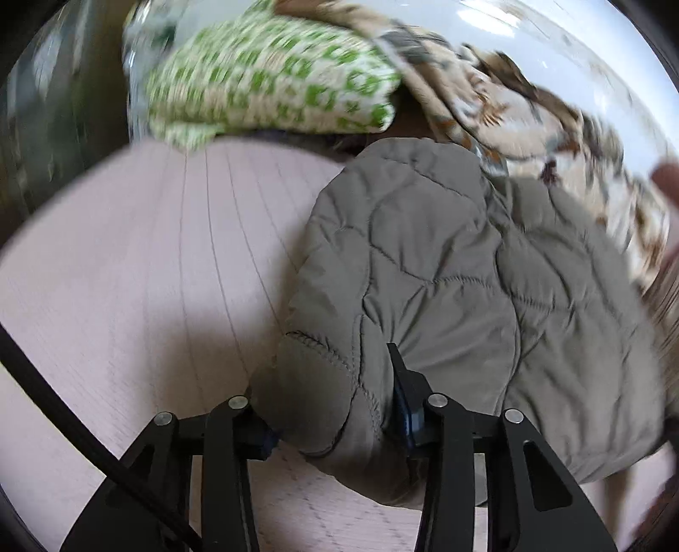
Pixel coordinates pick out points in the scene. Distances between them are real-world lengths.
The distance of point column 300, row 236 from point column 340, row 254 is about 14 centimetres.
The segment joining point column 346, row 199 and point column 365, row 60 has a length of 27 centimetres.
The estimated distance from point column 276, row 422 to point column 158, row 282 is 18 centimetres.
